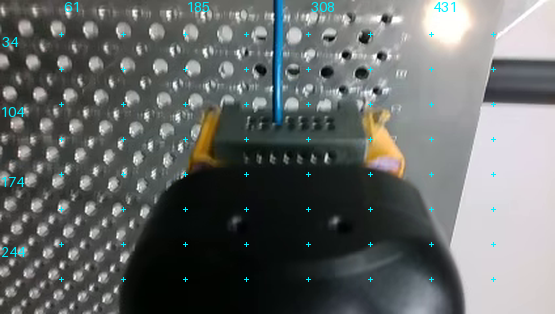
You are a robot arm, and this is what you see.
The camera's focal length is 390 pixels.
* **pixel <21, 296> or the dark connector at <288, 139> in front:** the dark connector at <288, 139>
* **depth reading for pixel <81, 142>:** 26.2 centimetres
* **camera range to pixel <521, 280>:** 31.5 centimetres
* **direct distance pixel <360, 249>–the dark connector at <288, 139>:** 5.2 centimetres
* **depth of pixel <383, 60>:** 22.9 centimetres
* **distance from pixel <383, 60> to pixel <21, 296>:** 32.9 centimetres
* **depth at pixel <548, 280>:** 31.5 centimetres
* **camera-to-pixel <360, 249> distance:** 6.4 centimetres
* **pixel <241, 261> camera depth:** 6.3 centimetres
